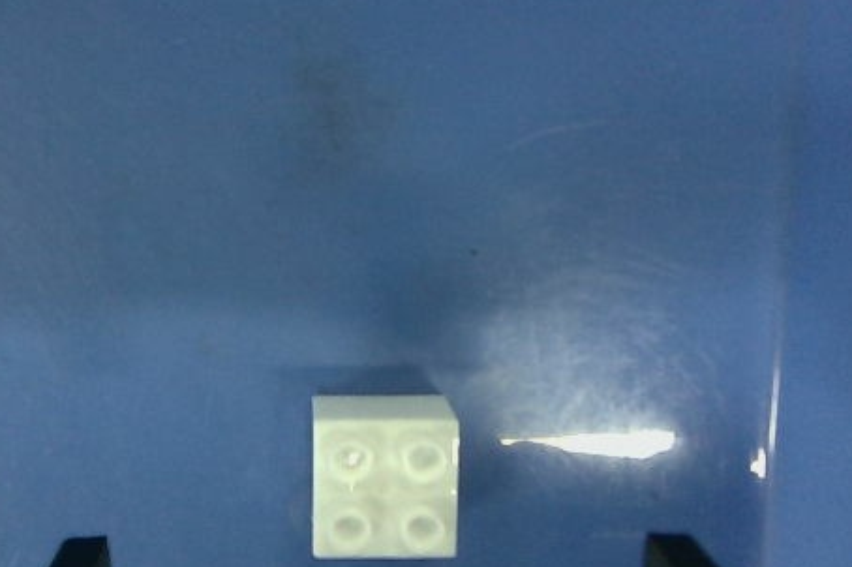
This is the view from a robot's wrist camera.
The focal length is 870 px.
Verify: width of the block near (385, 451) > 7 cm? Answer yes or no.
no

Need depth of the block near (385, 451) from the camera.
I'd say 19.9 cm.

